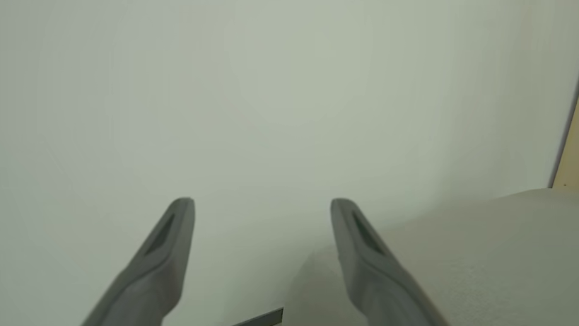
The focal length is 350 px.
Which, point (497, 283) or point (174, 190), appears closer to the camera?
point (497, 283)

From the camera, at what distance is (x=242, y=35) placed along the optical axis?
692mm

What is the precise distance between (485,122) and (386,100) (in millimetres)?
566

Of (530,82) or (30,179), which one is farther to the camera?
(530,82)

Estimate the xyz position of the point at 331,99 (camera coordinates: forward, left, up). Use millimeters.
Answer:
(862, -101, 155)

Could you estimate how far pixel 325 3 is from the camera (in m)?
0.78

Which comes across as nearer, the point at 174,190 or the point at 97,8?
the point at 97,8

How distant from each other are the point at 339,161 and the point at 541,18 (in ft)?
3.47

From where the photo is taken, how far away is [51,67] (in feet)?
1.71

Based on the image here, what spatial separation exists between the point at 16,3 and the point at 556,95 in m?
1.83

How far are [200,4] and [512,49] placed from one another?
1179 millimetres

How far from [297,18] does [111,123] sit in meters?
0.44

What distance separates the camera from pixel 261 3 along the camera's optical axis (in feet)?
2.29

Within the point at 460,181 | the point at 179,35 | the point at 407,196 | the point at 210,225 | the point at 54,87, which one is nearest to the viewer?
the point at 54,87

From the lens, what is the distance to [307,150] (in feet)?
2.80

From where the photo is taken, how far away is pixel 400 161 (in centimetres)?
107.6

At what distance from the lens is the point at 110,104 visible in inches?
22.92

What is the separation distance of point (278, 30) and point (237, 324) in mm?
713

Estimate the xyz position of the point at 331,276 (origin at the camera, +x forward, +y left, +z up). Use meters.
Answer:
(0.582, -0.072, -0.195)

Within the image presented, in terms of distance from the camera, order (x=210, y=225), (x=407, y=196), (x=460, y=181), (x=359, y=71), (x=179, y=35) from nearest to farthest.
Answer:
(x=179, y=35)
(x=210, y=225)
(x=359, y=71)
(x=407, y=196)
(x=460, y=181)

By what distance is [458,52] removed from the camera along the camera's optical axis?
110.6cm

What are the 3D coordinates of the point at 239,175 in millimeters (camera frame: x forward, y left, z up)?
(759, 112, -29)

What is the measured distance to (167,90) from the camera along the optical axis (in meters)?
0.63
